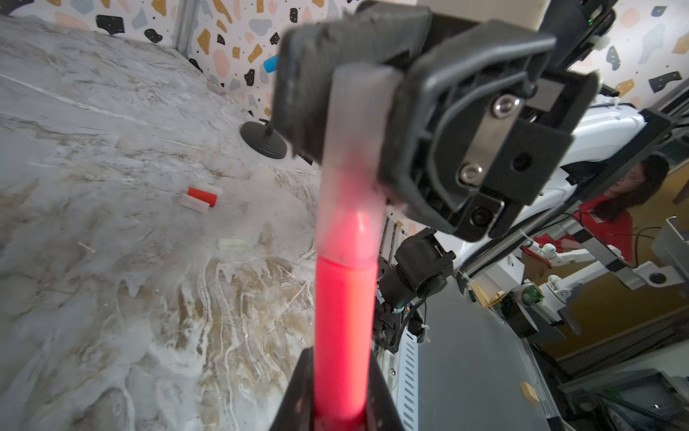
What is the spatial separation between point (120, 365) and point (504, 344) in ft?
2.580

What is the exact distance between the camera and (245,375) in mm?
252

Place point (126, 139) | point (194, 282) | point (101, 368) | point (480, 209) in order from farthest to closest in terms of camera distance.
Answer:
point (126, 139) > point (194, 282) > point (101, 368) > point (480, 209)

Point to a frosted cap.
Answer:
[352, 156]

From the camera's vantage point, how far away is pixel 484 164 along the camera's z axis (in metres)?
0.087

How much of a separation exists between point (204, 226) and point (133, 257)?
0.294 feet

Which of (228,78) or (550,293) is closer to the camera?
(228,78)

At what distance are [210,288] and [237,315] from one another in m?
0.045

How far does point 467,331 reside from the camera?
575 mm

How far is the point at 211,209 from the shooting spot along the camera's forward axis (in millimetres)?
366

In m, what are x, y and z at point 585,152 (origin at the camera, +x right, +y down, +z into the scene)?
(0.295, -0.081, 0.291)

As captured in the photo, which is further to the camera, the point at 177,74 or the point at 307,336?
the point at 177,74

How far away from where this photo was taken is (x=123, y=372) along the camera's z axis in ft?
0.659

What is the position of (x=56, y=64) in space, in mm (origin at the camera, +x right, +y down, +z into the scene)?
(-435, -229, 371)

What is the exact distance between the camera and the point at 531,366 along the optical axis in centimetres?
66.0

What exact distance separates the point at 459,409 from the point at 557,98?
0.467 metres

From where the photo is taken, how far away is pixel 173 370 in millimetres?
221

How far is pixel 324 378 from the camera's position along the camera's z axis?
6.3cm
